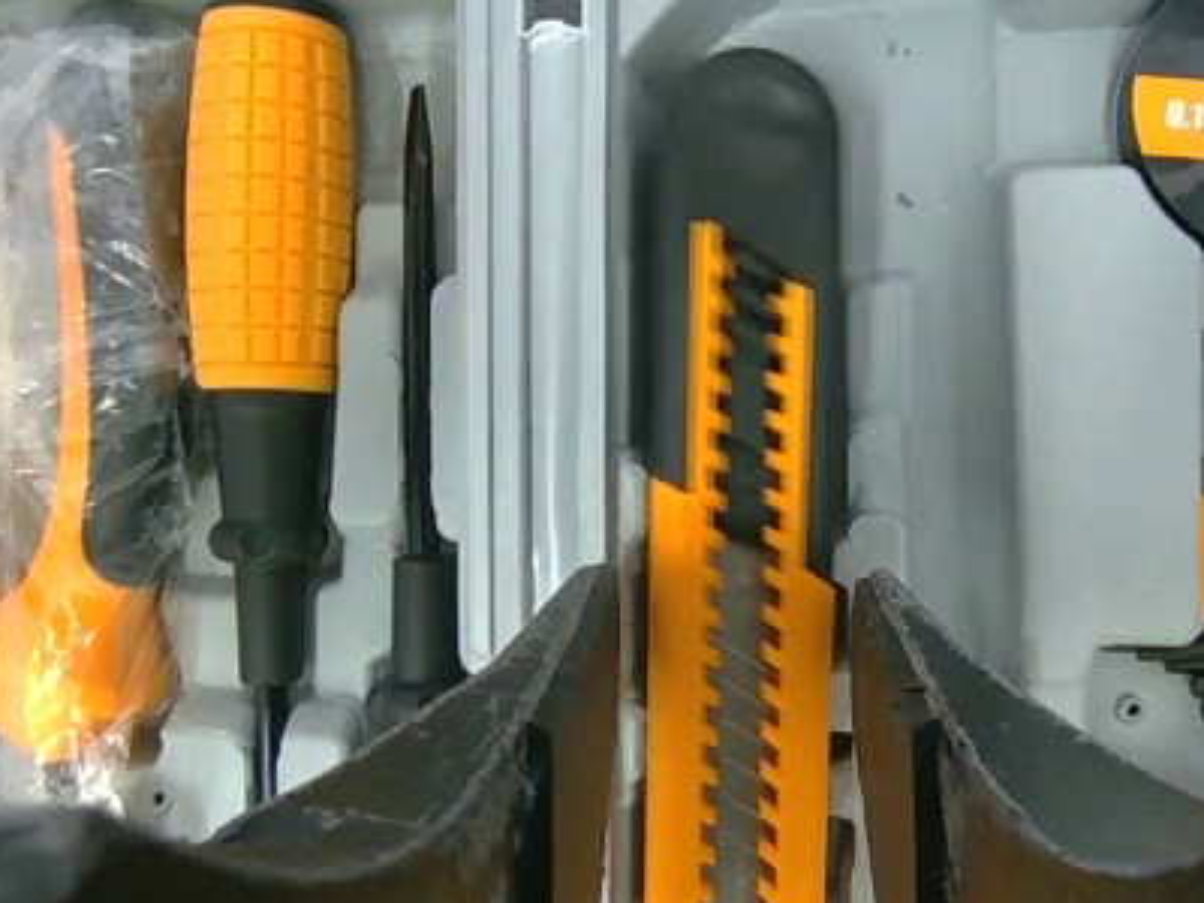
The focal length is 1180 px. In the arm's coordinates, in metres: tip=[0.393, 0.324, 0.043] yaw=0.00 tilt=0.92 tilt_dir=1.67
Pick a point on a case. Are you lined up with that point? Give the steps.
Case: pixel (967, 4)
Where the gripper would land if lowered straight down: (737, 598)
Offset right in the picture ~ 0.031 m
Offset up in the picture ~ 0.081 m
Picture right, in the arm's axes = (cos(yaw), sin(yaw)) = (cos(0.00), sin(0.00)) = (1.000, 0.000)
Picture up, in the arm's axes = (-sin(yaw), cos(yaw)) = (0.000, 1.000)
Move = offset right * picture right + offset up * picture up = 0.031 * (1.000, 0.000) + 0.081 * (0.000, 1.000) = (0.031, 0.081) m
New position = tip + move = (0.393, 0.324) + (0.031, 0.081) = (0.424, 0.405) m
Distance to move = sqrt(0.031**2 + 0.081**2) = 0.087 m
Lined up (within 0.02 m)? 0.087 >= 0.02, so no
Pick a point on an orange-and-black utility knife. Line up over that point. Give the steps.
Orange-and-black utility knife: pixel (744, 224)
Where the gripper would land if lowered straight down: (737, 598)
Offset right in the picture ~ 0.001 m
Offset up in the picture ~ 0.048 m
Picture right, in the arm's axes = (cos(yaw), sin(yaw)) = (cos(0.00), sin(0.00)) = (1.000, 0.000)
Picture up, in the arm's axes = (-sin(yaw), cos(yaw)) = (0.000, 1.000)
Move = offset right * picture right + offset up * picture up = 0.001 * (1.000, 0.000) + 0.048 * (0.000, 1.000) = (0.001, 0.048) m
New position = tip + move = (0.393, 0.324) + (0.001, 0.048) = (0.394, 0.372) m
Distance to move = sqrt(0.001**2 + 0.048**2) = 0.048 m
Lined up before moving (within 0.02 m)? 0.048 >= 0.02, so no
